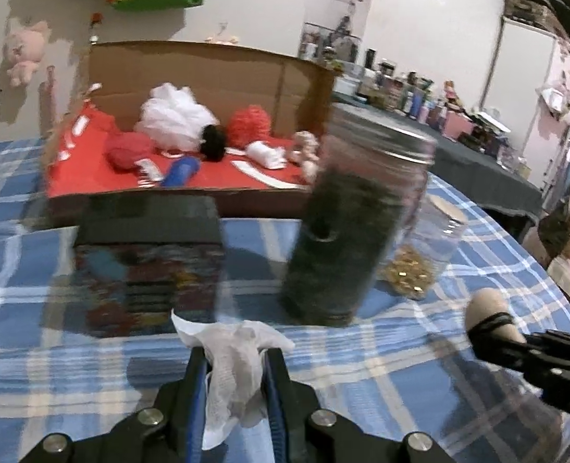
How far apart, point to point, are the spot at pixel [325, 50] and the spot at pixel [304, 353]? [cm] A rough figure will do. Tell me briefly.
Roughly 142 cm.
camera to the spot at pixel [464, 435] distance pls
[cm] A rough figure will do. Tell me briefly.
Looks like 14 cm.
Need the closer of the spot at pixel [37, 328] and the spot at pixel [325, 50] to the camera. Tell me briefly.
The spot at pixel [37, 328] is the nearer one.
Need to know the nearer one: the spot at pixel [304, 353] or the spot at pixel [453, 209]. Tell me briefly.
Going with the spot at pixel [304, 353].
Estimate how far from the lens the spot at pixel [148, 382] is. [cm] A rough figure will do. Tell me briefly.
I'd say 13 cm.
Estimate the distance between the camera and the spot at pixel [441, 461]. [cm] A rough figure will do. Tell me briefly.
Depth: 6 cm.
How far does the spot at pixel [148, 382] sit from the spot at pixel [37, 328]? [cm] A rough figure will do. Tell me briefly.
About 7 cm.
